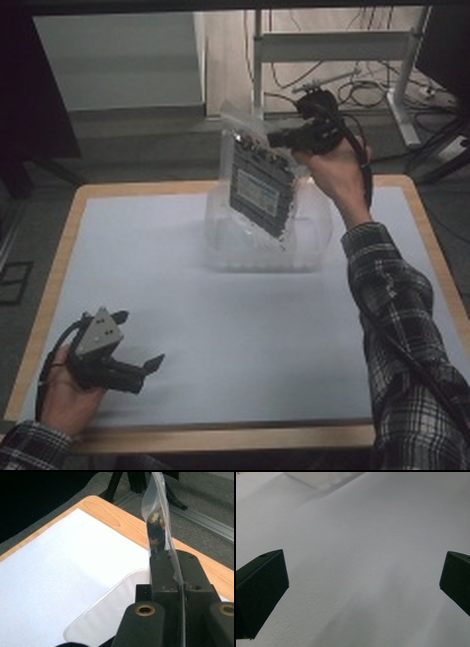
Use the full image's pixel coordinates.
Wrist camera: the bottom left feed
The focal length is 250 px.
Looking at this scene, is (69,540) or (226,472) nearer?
(69,540)

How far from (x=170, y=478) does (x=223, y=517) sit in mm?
506

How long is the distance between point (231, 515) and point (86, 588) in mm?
1161

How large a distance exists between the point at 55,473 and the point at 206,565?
118.1 cm

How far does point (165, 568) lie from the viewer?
0.094 meters

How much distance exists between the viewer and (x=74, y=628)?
280 mm

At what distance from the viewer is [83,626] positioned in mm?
288

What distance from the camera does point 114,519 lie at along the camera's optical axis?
21.00 inches

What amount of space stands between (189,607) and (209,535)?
1276mm

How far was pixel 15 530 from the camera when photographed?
1.411 meters

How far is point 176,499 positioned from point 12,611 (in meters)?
1.239

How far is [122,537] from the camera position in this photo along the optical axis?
1.533 feet

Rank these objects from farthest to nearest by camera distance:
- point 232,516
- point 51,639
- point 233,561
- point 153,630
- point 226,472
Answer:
point 226,472, point 232,516, point 233,561, point 51,639, point 153,630

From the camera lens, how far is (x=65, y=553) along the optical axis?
0.475 meters

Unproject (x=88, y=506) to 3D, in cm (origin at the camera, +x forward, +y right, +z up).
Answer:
(58.1, -6.4, 12.4)

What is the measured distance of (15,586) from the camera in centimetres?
45.2

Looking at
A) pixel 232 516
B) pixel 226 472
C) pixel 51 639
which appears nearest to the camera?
pixel 51 639

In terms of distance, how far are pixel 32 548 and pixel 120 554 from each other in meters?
0.182

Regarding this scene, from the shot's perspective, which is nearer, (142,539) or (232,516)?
(142,539)

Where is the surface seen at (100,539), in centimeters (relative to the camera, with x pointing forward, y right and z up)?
(47.6, -2.9, 3.8)

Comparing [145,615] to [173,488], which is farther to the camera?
[173,488]

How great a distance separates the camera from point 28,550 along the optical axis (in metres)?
0.504

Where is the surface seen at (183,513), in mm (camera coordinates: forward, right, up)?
(1397, 395, 274)
